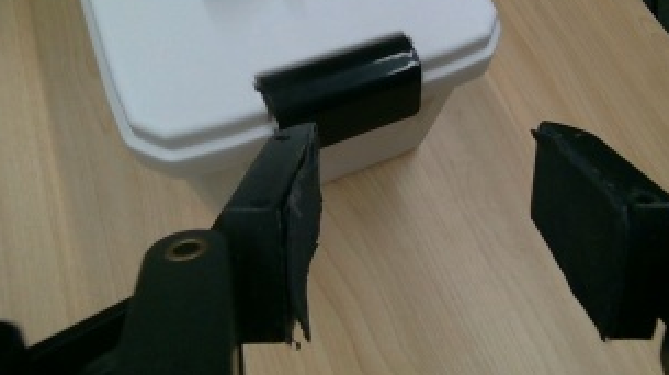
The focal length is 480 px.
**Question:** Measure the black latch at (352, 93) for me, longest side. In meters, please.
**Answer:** 0.064

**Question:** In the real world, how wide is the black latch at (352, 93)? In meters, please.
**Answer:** 0.037

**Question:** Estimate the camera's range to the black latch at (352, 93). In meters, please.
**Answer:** 0.197

